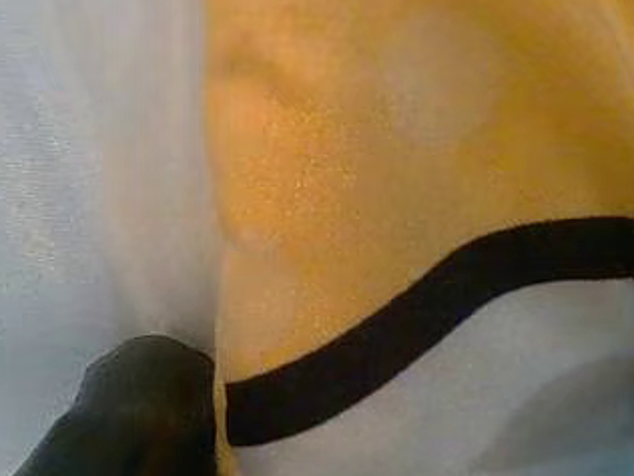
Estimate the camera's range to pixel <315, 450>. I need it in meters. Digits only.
0.074
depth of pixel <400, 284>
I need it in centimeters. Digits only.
7.5
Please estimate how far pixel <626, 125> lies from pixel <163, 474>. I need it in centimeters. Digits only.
5.3
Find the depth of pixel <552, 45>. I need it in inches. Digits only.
3.0
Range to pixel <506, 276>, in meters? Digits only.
0.076
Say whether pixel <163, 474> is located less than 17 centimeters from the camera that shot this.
Yep
